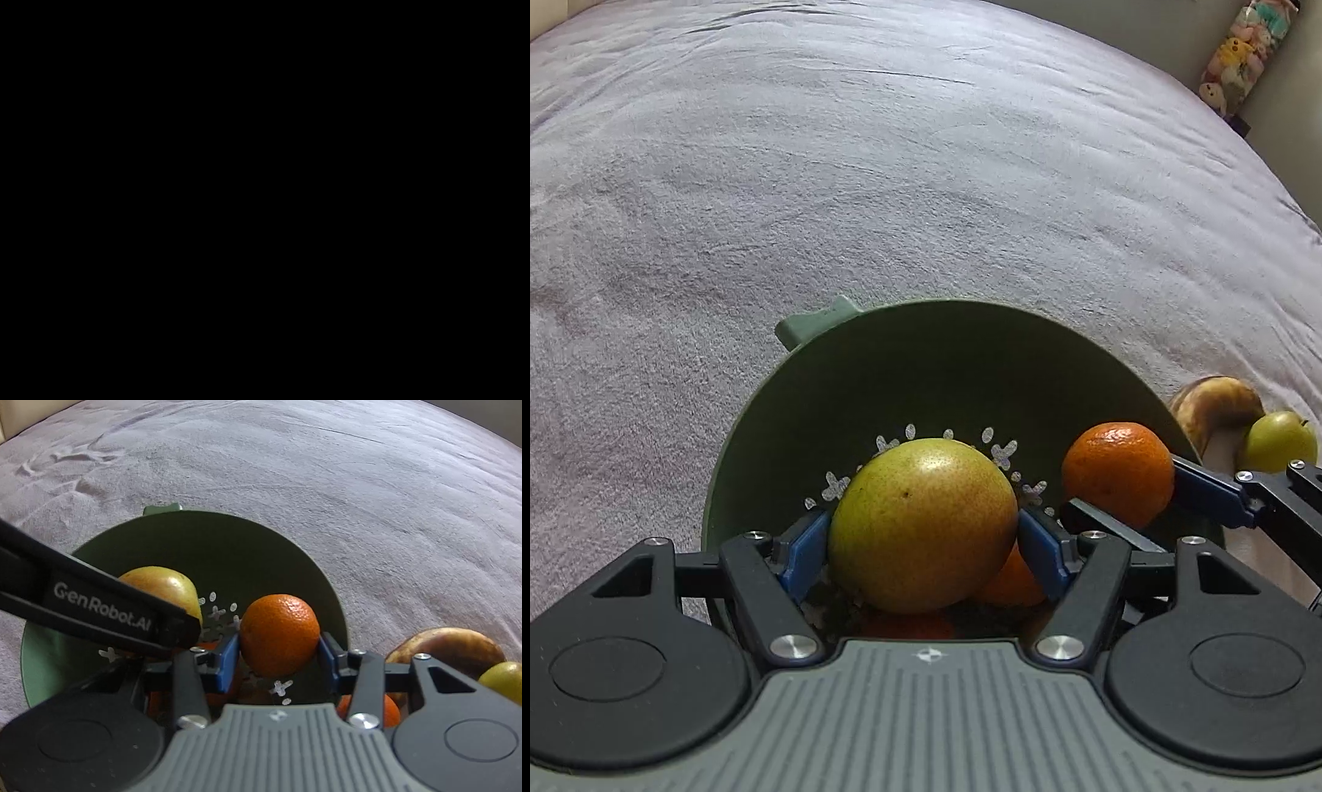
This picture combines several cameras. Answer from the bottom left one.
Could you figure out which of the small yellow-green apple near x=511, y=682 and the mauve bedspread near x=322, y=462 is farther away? the mauve bedspread
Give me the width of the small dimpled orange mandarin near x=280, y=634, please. about 3.6 centimetres
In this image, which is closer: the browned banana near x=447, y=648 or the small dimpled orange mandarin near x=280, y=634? the small dimpled orange mandarin
